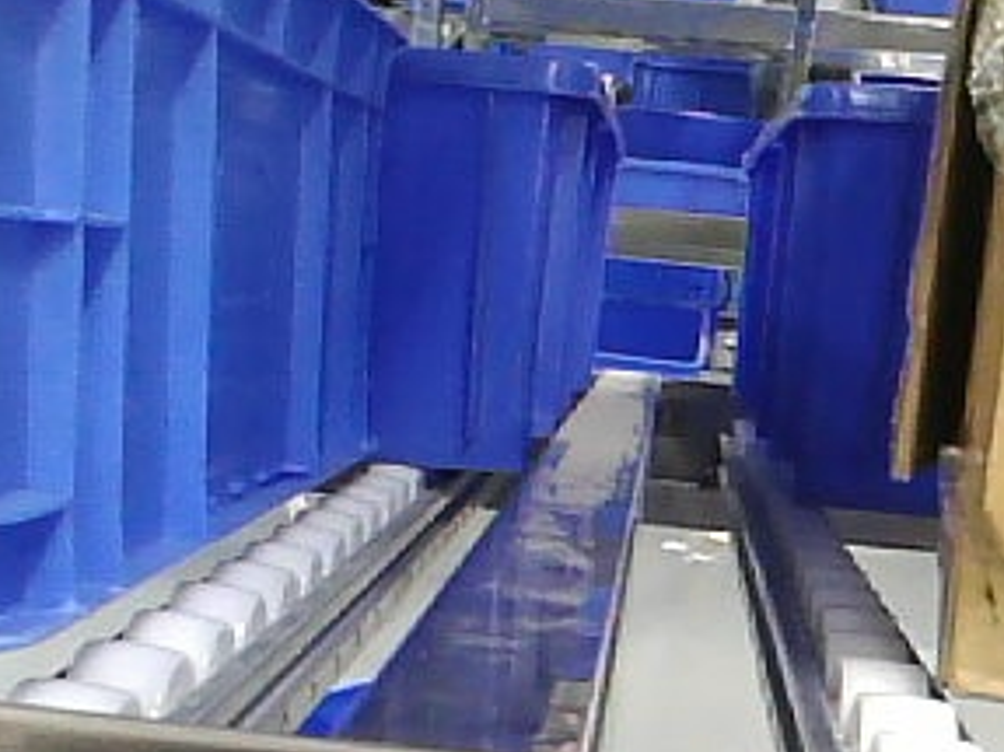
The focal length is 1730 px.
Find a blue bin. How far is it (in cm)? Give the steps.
Pixel: (837, 218)
Opposite edges: (836, 85), (836, 505)
Span in pixels = 505 - 85 = 420 px
Physical span ≈ 17.6 cm
Depth = focal length · physical span / span in pixels = 1730 · 17.6 / 420 = 72.5 cm
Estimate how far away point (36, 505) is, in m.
0.335
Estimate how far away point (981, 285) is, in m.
0.412
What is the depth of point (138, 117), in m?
0.375
